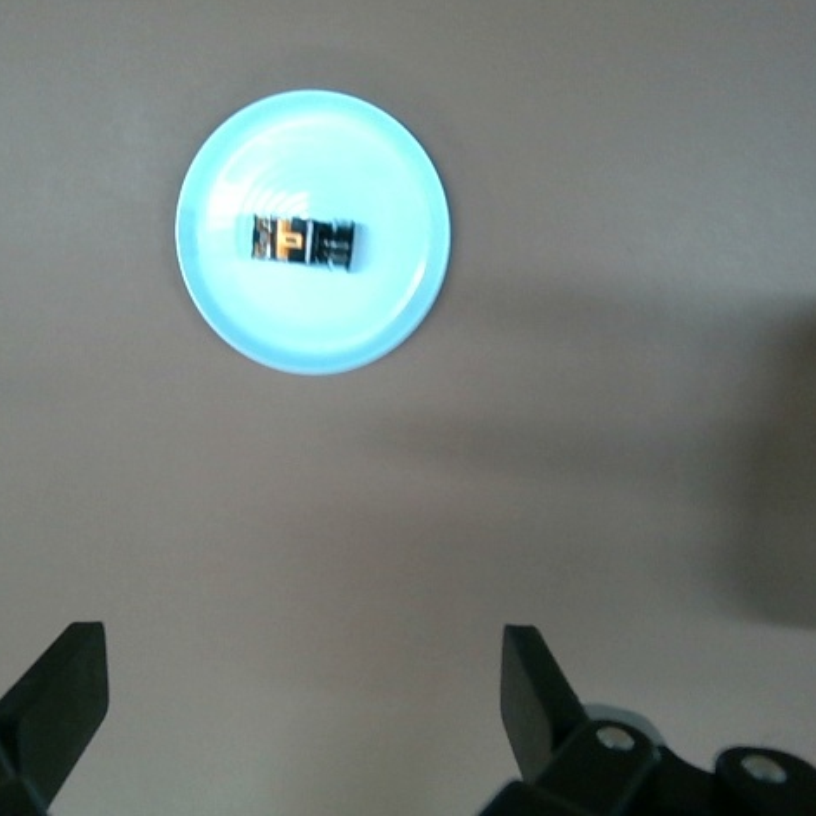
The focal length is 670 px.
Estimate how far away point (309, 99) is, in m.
0.44
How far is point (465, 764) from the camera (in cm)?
56.8
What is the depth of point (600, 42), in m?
0.43
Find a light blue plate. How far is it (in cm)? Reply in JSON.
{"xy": [324, 156], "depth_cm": 45.1}
